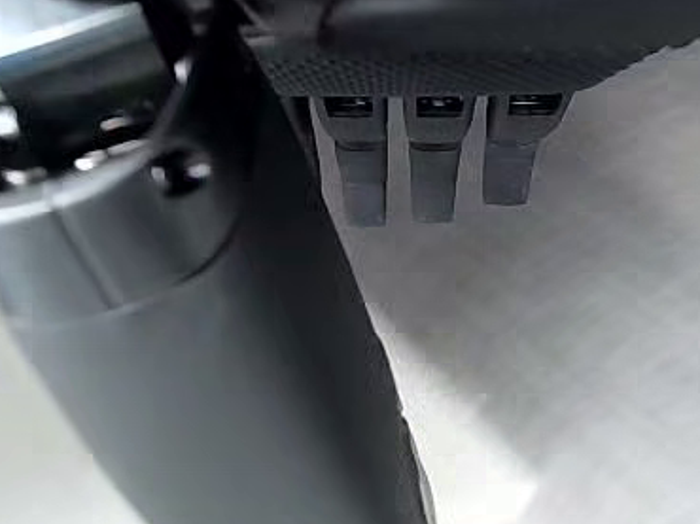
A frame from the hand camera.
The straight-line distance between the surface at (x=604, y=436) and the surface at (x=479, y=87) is 24 in.
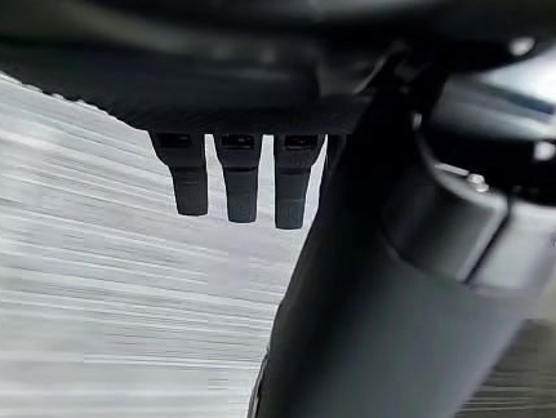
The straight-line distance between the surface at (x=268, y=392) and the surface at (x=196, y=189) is 4 in.
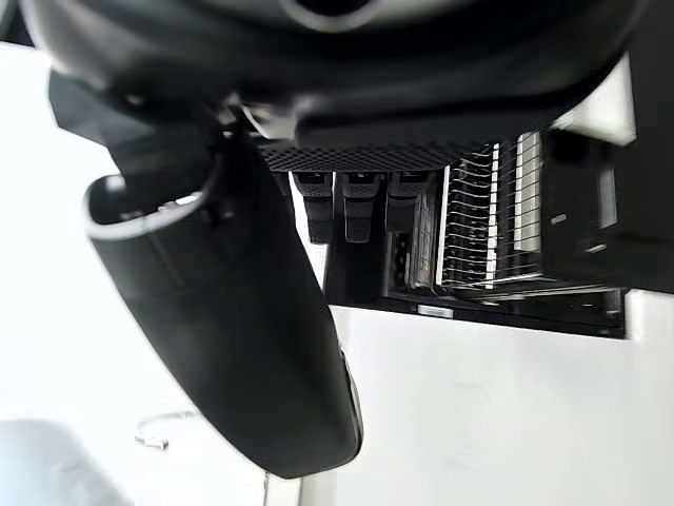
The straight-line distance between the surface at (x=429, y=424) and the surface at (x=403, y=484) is 4 in.
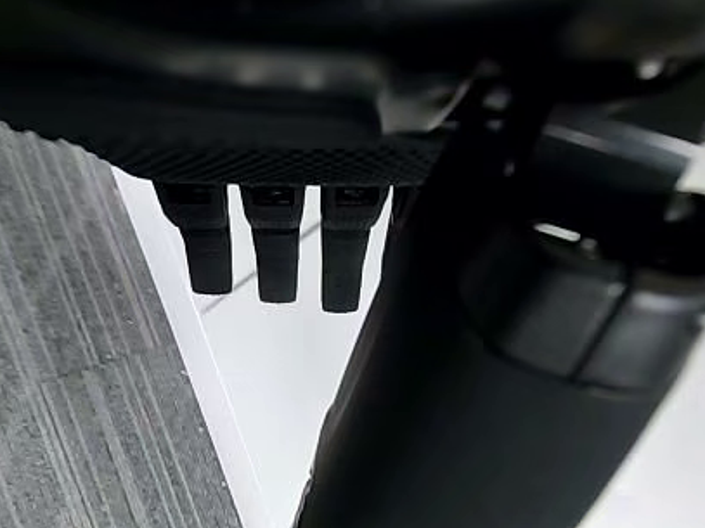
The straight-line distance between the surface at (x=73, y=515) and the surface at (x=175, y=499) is 4 in.
